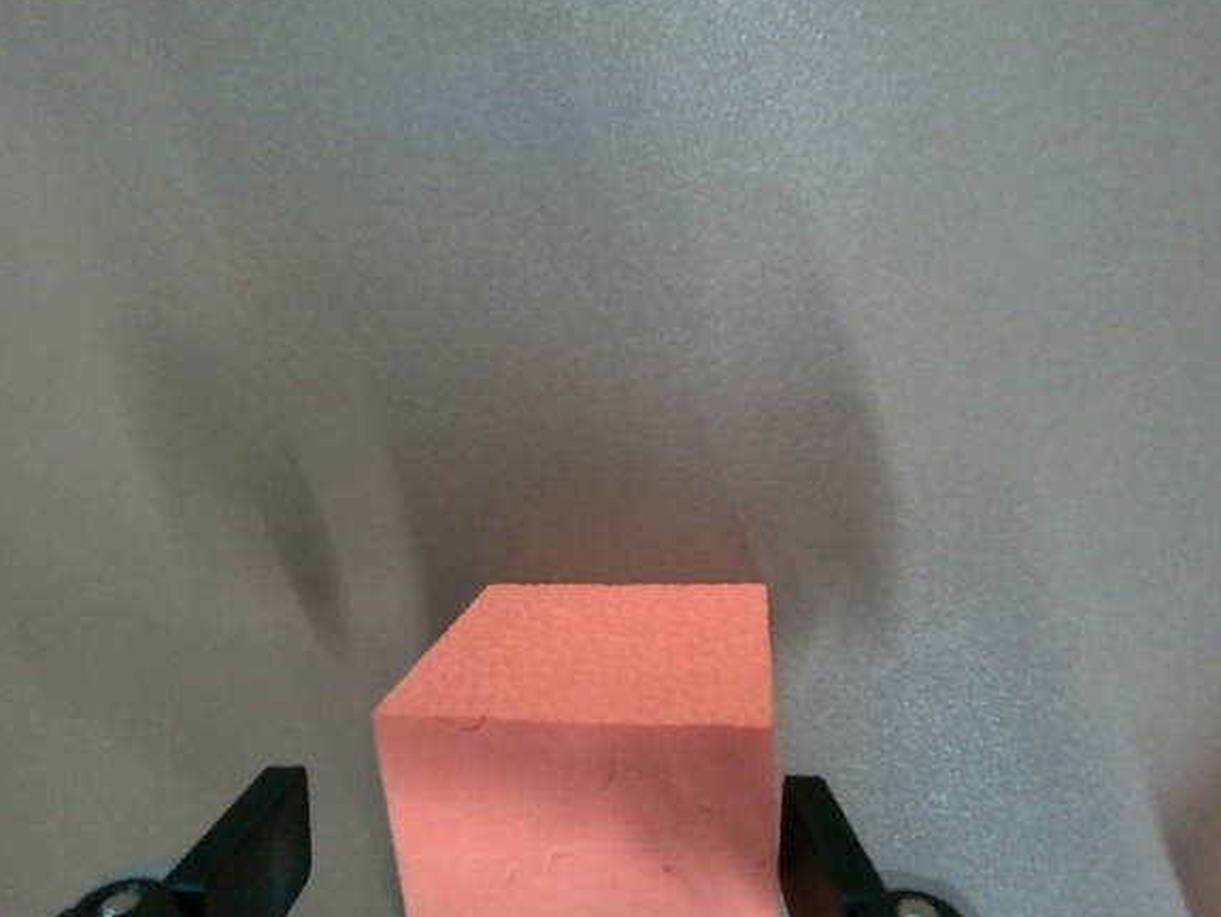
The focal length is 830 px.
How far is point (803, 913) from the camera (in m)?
0.133
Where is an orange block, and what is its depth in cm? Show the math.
Pixel: (579, 741)
Opposite edges: (387, 802), (774, 793)
Apparent size = √((774 - 387)² + (802 - 793)²) = 387 px
Physical size ≈ 5.8 cm
Depth = focal length · physical size / apparent size = 830 · 5.8 / 387 = 12.4 cm
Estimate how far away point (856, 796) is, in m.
0.177
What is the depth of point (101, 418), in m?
0.187
